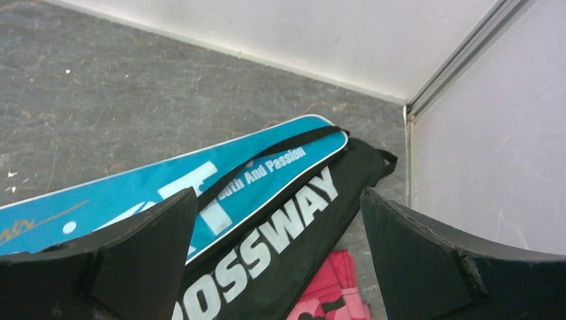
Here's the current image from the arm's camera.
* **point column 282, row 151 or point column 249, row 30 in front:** point column 282, row 151
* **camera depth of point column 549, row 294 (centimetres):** 4.9
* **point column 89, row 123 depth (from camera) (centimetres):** 46.8
